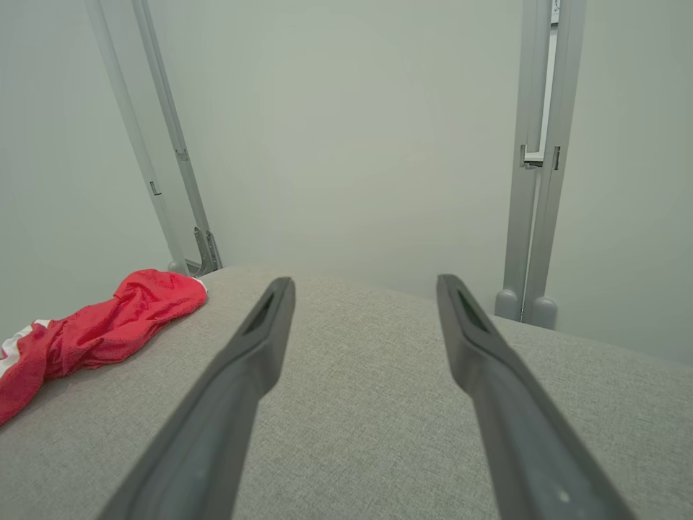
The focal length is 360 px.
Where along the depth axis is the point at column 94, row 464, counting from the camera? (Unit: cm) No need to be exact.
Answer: Looks like 28 centimetres.
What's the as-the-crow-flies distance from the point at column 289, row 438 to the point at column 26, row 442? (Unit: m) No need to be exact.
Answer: Approximately 0.25 metres.
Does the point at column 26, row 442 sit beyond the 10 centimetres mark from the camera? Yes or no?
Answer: Yes
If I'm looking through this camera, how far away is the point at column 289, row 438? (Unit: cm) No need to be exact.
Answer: Somewhere near 27 centimetres.
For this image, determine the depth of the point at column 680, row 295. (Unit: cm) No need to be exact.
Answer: 50 centimetres.
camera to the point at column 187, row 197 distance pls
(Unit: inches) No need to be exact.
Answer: Looks like 48 inches.
